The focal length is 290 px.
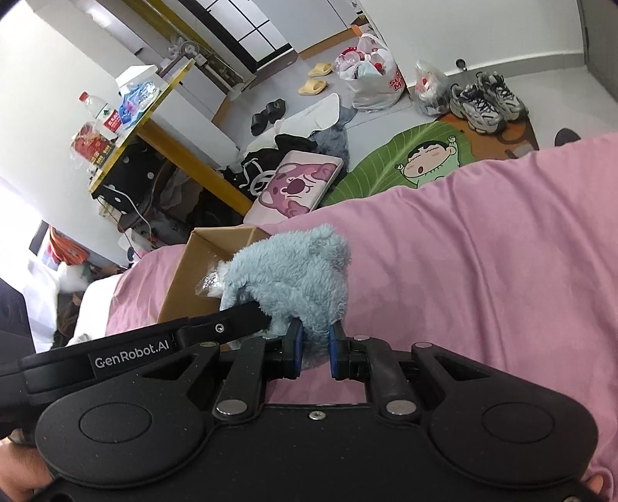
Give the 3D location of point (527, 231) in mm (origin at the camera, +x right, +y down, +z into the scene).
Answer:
(198, -22, 220)

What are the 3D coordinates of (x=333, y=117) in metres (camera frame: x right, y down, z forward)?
(0.079, -0.682, 1.323)

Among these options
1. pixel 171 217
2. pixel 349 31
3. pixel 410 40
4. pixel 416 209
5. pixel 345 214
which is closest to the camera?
pixel 416 209

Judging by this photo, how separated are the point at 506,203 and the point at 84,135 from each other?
3.446 ft

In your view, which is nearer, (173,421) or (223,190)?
(173,421)

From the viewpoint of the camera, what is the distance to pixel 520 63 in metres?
0.765

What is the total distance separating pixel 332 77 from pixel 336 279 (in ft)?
5.875

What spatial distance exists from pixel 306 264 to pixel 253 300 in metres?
0.037

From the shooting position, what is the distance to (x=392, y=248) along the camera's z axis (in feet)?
1.008

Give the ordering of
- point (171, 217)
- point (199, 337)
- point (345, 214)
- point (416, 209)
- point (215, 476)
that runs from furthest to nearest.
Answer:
1. point (171, 217)
2. point (345, 214)
3. point (416, 209)
4. point (199, 337)
5. point (215, 476)

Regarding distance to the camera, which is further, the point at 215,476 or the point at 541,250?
the point at 541,250

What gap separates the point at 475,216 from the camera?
0.262m

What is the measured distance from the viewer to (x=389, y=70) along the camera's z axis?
3.207ft

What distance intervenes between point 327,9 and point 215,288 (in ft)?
7.348

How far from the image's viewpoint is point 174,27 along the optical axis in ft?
6.358

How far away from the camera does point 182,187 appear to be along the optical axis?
152.0 cm

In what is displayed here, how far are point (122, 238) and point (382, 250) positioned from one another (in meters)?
1.419

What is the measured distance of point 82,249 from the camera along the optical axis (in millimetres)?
1618

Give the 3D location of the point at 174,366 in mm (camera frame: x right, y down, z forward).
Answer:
(-43, 33, 74)

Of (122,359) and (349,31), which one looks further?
(349,31)

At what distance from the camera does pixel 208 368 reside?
0.248 ft

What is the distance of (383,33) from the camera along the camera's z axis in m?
0.864

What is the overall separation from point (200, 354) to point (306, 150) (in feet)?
4.144
